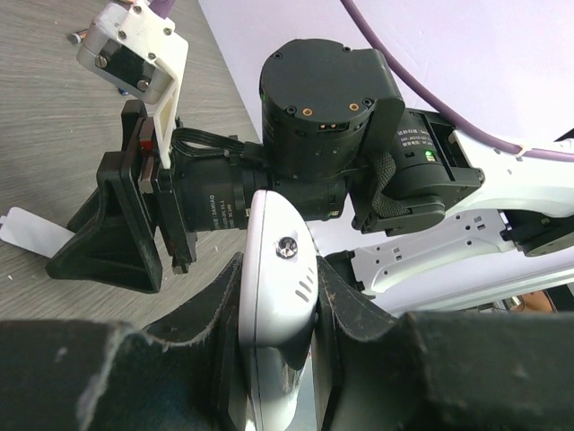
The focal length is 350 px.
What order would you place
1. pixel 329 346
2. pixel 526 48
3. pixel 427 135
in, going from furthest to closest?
pixel 526 48 > pixel 427 135 > pixel 329 346

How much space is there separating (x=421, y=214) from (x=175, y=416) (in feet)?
0.65

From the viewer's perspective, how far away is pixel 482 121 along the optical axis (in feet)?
2.30

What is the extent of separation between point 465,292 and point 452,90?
438 millimetres

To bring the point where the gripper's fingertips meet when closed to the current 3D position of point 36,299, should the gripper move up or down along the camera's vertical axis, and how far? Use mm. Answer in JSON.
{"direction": "down", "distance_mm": 37}

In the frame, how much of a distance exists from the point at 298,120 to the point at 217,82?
56.2cm

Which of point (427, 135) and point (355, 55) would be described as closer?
point (355, 55)

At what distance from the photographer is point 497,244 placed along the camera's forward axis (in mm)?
395

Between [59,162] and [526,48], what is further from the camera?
[526,48]

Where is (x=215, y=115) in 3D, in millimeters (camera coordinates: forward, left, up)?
(602, 124, 174)

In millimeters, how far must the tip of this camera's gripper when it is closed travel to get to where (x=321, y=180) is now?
74

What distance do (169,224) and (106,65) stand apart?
0.09 metres

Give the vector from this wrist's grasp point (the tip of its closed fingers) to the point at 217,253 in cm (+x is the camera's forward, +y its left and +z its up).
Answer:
(30.8, 8.8, -2.9)

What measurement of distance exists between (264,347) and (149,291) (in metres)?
0.18

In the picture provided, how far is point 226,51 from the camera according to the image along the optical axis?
2.469 feet

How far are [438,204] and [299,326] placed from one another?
0.17m

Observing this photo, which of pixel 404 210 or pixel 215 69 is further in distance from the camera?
pixel 215 69

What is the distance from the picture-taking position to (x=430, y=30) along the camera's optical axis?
2.214ft

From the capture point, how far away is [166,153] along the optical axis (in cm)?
19.2

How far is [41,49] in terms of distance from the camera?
311mm

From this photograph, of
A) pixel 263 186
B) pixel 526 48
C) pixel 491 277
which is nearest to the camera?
pixel 263 186

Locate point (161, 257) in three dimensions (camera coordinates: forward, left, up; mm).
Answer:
(357, 128, -40)

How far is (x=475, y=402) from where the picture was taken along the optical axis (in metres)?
0.03

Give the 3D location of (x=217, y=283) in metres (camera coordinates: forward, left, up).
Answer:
(0.108, 0.022, -0.020)

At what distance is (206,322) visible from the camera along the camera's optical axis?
7.7 cm

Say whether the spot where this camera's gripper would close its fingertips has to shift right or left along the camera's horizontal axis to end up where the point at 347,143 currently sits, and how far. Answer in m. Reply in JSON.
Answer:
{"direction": "right", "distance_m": 0.033}

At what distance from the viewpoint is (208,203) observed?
0.708 feet
